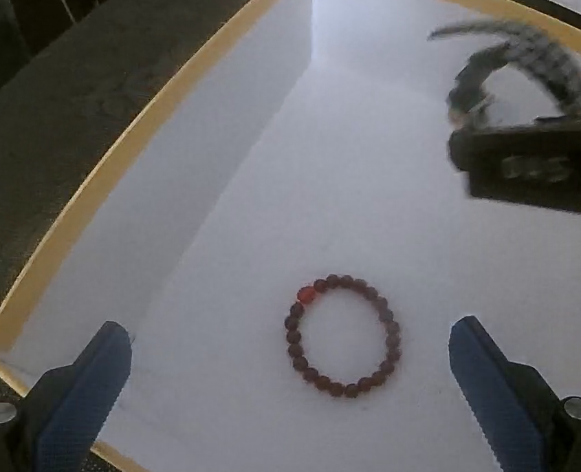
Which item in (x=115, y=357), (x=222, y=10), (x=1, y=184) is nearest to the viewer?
(x=115, y=357)

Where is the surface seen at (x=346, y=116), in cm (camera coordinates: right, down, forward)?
(4.3, -9.0, 30.7)

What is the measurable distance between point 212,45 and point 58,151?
180mm

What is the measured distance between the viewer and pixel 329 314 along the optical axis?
0.231m

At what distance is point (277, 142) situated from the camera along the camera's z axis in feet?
0.956

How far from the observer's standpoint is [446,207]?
0.878 feet

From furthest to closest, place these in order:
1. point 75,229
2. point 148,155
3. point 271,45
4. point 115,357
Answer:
point 271,45
point 148,155
point 75,229
point 115,357

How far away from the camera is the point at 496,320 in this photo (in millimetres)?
229

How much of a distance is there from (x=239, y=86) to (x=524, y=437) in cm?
22.2

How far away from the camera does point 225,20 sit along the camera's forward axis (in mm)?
380

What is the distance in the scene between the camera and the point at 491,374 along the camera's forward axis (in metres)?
0.087

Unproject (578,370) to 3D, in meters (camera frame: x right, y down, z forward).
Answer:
(0.180, 0.088, 0.209)

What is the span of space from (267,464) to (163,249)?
125mm

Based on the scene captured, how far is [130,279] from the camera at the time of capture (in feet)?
0.643

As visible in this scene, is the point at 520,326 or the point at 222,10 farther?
the point at 222,10

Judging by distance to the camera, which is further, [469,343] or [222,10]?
[222,10]

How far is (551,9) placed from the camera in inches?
46.78

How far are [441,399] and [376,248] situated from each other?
0.322 ft

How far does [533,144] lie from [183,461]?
20.3cm

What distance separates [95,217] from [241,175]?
0.135 m

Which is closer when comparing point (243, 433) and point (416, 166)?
point (243, 433)

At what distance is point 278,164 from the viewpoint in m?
0.282

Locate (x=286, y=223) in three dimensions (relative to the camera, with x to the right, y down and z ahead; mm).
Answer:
(-3, -7, 259)
